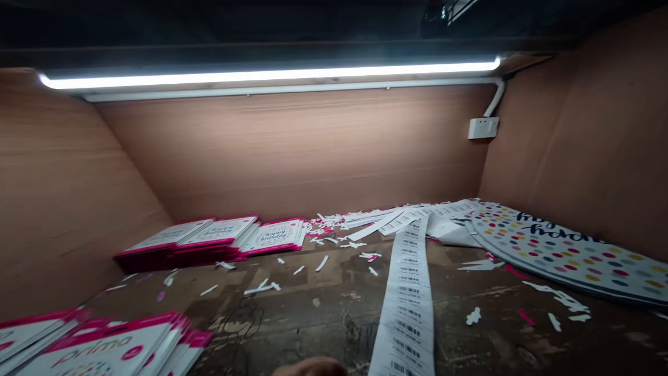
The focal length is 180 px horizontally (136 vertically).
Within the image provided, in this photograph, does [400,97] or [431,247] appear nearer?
[431,247]

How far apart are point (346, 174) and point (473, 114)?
1.747ft

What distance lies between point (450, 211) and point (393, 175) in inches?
10.79

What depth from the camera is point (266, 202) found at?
691 mm

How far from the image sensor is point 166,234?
0.596 m

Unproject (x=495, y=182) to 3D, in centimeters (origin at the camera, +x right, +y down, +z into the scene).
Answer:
(63.7, -2.9, 63.8)

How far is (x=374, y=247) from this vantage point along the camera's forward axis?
0.493m

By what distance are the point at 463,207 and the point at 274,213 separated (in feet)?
2.406

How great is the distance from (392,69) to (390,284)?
0.692 meters

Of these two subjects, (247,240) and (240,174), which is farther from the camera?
(240,174)

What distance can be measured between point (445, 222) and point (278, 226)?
0.557 meters

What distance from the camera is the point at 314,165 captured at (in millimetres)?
653

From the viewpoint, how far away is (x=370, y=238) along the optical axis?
0.537m

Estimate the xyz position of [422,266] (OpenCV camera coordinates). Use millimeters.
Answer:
(207, 244, 397)

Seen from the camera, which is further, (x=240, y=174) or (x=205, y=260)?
(x=240, y=174)

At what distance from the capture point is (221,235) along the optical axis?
55.6 centimetres

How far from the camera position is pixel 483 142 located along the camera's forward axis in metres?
0.636

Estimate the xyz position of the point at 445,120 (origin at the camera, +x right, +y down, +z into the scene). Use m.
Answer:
(0.397, -0.318, 0.596)

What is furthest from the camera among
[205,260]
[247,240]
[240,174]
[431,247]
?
[240,174]

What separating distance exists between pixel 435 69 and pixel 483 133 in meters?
0.345

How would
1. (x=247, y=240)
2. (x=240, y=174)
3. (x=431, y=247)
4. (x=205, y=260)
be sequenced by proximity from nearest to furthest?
(x=431, y=247), (x=205, y=260), (x=247, y=240), (x=240, y=174)

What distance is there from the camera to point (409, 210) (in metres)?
0.622

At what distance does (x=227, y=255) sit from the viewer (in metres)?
0.519
